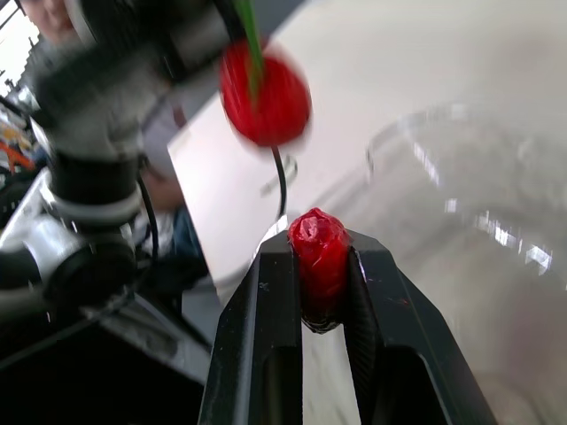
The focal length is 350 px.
<question>Next, the distance between the spot at pixel x=435, y=261 and the spot at pixel x=531, y=261. Use millimetres.</question>
<answer>54 millimeters.</answer>
<question>From the camera's point of view, which is nearer: the spot at pixel x=547, y=389 or the spot at pixel x=97, y=126?</question>
<answer>The spot at pixel x=547, y=389.</answer>
<question>If I'm looking through this camera, how far away is the spot at pixel x=443, y=270 (millimetres)?</question>
<answer>227 millimeters.</answer>
<question>the depth at the spot at pixel x=442, y=262 (millimetres)?</question>
<answer>230 millimeters.</answer>
<question>Less than 400 millimeters between the lens and the spot at pixel x=435, y=261?</question>
<answer>Yes.</answer>
